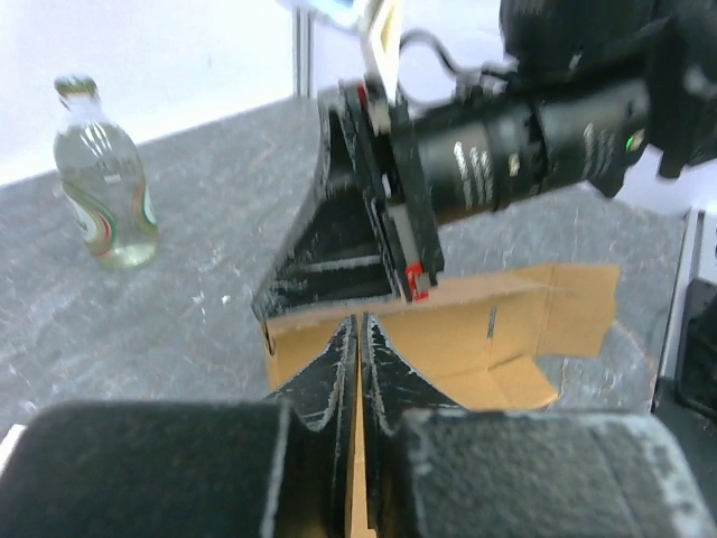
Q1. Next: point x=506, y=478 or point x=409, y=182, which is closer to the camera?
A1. Point x=506, y=478 is nearer.

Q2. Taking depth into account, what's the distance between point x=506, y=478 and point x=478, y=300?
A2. It's about 30 centimeters.

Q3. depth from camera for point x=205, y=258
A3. It's about 45 centimeters away.

